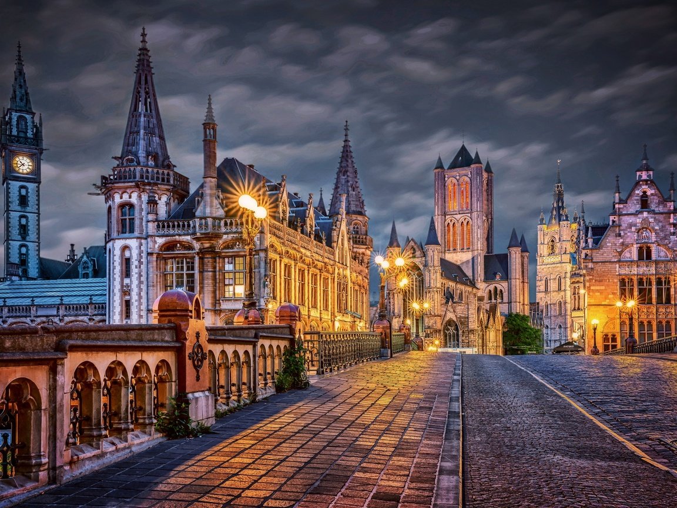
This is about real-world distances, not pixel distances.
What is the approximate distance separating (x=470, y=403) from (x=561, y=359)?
1548 cm

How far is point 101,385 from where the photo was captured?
22.8 ft

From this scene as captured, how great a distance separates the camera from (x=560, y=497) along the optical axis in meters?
6.23

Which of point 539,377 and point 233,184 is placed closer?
point 539,377

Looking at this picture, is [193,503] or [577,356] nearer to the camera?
[193,503]

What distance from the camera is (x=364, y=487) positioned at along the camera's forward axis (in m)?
6.35

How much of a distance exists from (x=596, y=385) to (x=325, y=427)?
8866mm

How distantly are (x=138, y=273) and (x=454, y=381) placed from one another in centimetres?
3342

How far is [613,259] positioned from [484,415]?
53155 millimetres

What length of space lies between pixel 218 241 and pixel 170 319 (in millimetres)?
36706

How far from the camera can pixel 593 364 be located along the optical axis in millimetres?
23562

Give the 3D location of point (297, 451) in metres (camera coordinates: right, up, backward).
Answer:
(-0.43, -2.10, -7.82)

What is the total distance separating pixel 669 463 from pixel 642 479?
1.08m

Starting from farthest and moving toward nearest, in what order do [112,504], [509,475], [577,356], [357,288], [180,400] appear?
[357,288]
[577,356]
[180,400]
[509,475]
[112,504]

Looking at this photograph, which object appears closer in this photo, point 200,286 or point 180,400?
point 180,400

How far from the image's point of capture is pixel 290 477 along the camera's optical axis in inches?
262

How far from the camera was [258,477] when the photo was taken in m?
6.64

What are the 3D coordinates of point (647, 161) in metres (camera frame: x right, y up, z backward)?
(25.22, 7.56, -60.19)

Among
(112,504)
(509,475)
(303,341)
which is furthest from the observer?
(303,341)

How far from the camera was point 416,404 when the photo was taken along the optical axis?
1225 cm

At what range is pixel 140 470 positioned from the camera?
684cm

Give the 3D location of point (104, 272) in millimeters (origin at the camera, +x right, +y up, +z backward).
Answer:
(-23114, -1827, -72750)

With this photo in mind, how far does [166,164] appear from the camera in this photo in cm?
5122
